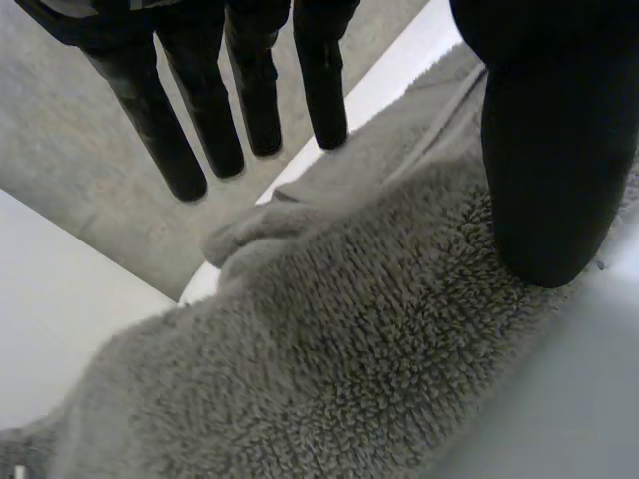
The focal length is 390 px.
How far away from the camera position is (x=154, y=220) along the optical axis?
48.6cm

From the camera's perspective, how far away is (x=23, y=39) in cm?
40.4

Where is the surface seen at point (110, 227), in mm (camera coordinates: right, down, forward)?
(-254, -19, 472)

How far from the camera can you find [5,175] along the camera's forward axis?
42.7 centimetres

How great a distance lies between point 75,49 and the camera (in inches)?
16.54

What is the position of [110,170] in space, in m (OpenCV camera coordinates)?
(-0.247, -0.086, 0.457)

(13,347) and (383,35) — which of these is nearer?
(13,347)

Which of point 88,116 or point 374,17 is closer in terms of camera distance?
point 88,116

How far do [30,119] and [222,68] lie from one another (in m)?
0.216

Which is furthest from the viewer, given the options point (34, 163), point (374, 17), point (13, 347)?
point (374, 17)

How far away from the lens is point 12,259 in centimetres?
35.1

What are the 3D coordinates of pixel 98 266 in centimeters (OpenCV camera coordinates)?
(-24.7, 2.7, 43.2)

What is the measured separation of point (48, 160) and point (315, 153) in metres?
0.300

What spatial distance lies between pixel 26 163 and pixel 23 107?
0.059 m

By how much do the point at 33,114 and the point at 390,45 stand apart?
437 millimetres

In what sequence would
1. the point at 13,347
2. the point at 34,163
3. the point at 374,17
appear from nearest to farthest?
the point at 13,347
the point at 34,163
the point at 374,17

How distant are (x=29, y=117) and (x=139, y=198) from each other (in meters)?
0.137

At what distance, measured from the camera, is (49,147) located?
43.3 centimetres

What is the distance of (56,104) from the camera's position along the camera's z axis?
16.75 inches

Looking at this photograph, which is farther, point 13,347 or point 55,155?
point 55,155

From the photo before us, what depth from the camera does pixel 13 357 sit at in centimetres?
30.6

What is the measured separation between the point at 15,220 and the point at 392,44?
19.10 inches

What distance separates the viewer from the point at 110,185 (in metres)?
0.461
